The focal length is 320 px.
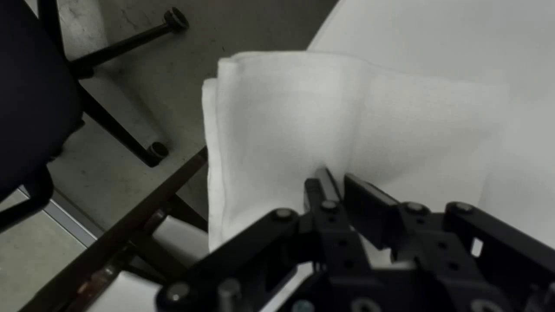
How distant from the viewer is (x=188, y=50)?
1141 mm

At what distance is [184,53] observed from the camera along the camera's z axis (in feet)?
3.760

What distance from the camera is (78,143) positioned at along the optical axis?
132.0 centimetres

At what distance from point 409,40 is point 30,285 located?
2004mm

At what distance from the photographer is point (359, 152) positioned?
0.173 m

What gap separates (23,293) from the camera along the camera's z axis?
158.1 cm

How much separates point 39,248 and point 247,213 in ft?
5.665

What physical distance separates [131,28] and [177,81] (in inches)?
9.76

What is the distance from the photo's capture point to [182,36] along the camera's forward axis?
3.704 ft

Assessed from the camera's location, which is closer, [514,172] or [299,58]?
[299,58]

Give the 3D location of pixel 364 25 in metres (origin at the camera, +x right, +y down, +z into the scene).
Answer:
(0.050, -0.078, 0.188)

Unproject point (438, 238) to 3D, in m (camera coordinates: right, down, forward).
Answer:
(0.051, 0.026, 0.103)

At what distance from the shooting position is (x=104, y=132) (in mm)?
1285

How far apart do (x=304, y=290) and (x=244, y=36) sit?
1.108m

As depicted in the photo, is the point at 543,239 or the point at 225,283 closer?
the point at 225,283

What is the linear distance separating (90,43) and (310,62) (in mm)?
1313

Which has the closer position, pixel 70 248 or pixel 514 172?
pixel 514 172

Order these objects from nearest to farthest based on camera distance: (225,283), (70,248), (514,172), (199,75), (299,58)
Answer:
(225,283) → (299,58) → (514,172) → (199,75) → (70,248)

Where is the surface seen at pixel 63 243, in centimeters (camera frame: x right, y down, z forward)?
(-97.4, 38.9, 143.4)

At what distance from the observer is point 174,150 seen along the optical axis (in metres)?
1.271

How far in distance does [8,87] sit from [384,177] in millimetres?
726

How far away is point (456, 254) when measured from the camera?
0.094 m

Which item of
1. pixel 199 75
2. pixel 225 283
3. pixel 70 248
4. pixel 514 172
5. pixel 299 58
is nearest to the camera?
pixel 225 283
